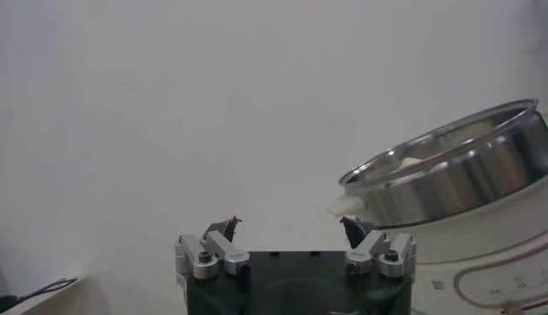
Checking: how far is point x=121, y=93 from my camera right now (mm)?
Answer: 681 millimeters
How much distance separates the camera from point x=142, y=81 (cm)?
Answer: 68.9 centimeters
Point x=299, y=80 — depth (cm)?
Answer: 75.2 centimeters
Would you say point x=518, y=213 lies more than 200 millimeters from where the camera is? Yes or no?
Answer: yes
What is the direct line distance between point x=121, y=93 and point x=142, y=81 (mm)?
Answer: 58 millimeters
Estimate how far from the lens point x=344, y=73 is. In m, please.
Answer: 0.771 meters
